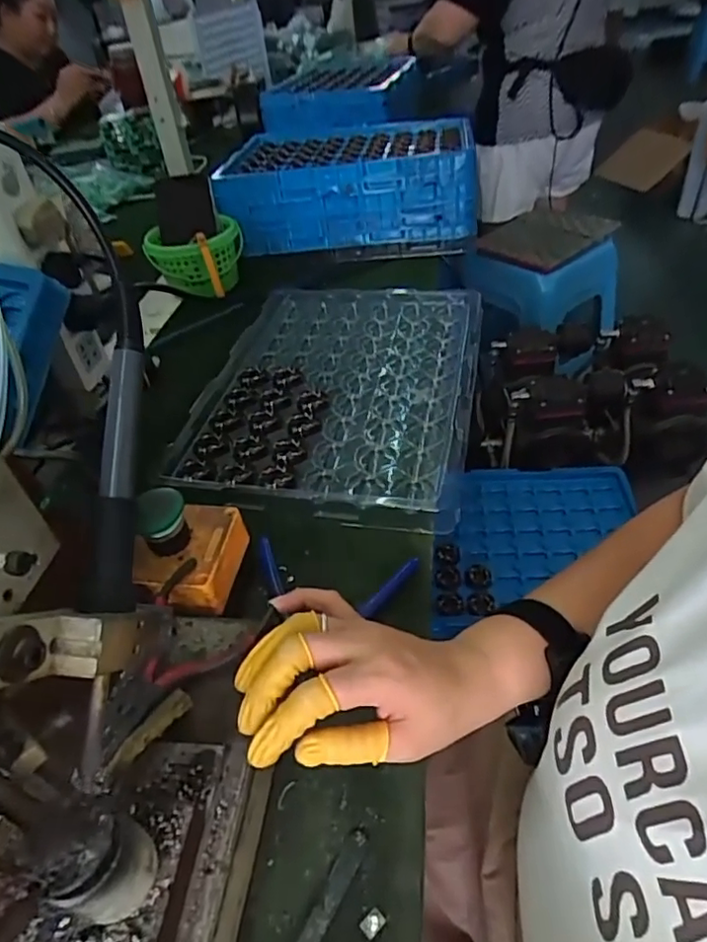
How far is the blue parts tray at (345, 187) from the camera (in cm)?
89.8
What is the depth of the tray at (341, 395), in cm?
60.9
